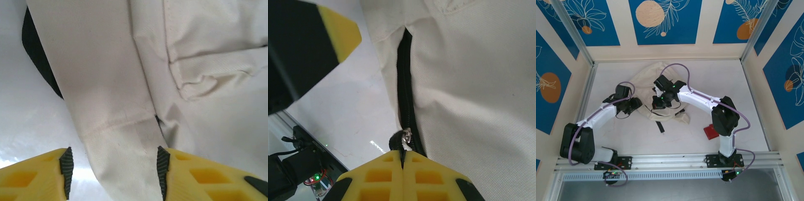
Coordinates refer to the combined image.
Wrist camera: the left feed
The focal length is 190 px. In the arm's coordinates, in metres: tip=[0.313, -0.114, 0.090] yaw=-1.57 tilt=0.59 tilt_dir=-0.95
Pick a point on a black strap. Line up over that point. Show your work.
Black strap: pixel (36, 52)
Where the gripper would land: (88, 132)
Error right in the image ≈ -0.026 m
Error up in the image ≈ 0.053 m
Image right, in the arm's axes = (cos(yaw), sin(yaw)) = (cos(-1.57), sin(-1.57)) = (0.001, -1.000)
Image up, in the arm's axes = (-sin(yaw), cos(yaw)) = (1.000, 0.001)
Move = error right × image right + error up × image up = -0.026 × (0.001, -1.000) + 0.053 × (1.000, 0.001) = (0.053, 0.026) m
Target = tip + move = (0.313, -0.114) + (0.053, 0.026) = (0.366, -0.088) m
Length of the move = √(0.053² + 0.026²) = 0.059 m
Already lined up (within 0.02 m)? 0.059 ≥ 0.02, so no
